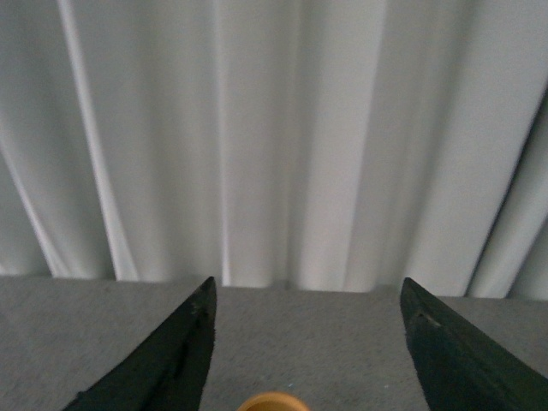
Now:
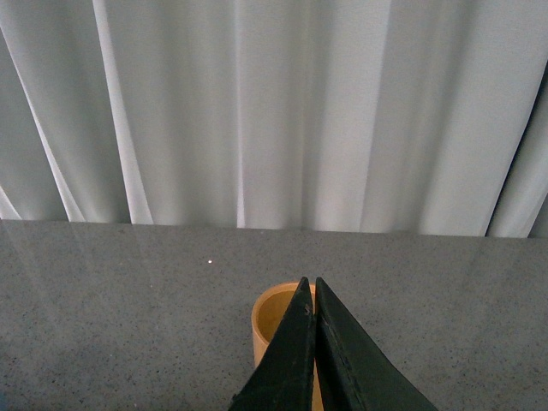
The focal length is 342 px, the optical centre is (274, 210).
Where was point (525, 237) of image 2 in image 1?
[503, 297]
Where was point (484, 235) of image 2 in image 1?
[463, 296]
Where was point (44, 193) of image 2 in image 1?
[29, 250]
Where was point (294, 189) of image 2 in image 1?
[278, 250]
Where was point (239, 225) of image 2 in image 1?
[224, 282]
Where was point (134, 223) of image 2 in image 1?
[119, 279]
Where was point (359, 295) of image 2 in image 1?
[339, 369]
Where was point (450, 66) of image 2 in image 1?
[431, 146]
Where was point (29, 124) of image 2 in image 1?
[13, 187]
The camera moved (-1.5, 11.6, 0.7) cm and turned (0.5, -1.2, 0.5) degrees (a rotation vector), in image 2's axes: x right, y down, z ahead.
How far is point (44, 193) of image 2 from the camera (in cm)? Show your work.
In image 1: (29, 250)
Lens distortion: small
Corrected for the turn = (29, 250) rotated by (-0.5, 1.2, -0.5) degrees = (40, 255)
Disparity in y = 255 - 193 = 62 px
Pixels from centre = 255 - 210 = 45 px
Depth = (focal length * move down - pixels from centre * move ahead) / disparity = (342 * 11.6 - 45 * 0.7) / 62 = (3967.2 - 31.5) / 62 = 3935.7 / 62 = 63.5 cm
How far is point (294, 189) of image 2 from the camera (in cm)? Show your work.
In image 1: (278, 250)
Lens distortion: small
Corrected for the turn = (278, 250) rotated by (-0.5, 1.2, -0.5) degrees = (286, 253)
Disparity in y = 253 - 189 = 64 px
Pixels from centre = 253 - 210 = 43 px
Depth = (focal length * move down - pixels from centre * move ahead) / disparity = (342 * 11.6 - 43 * 0.7) / 64 = (3967.2 - 30.1) / 64 = 3937.1 / 64 = 61.5 cm
